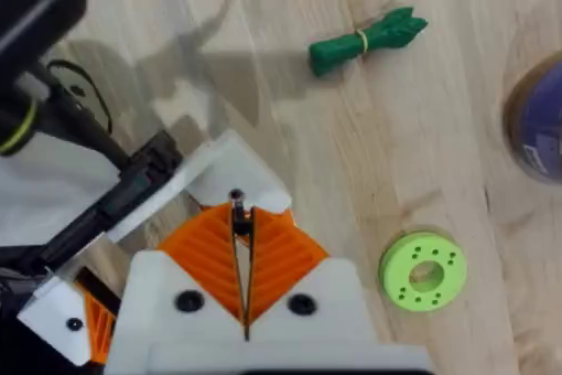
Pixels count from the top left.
Do you know how wide the green disc near (423, 263) is?
The green disc near (423, 263) has a width of 0.089 m.
How far back from the lens is the green disc near (423, 263)?
Along the camera's viewing axis, the green disc near (423, 263) is 0.442 m out.
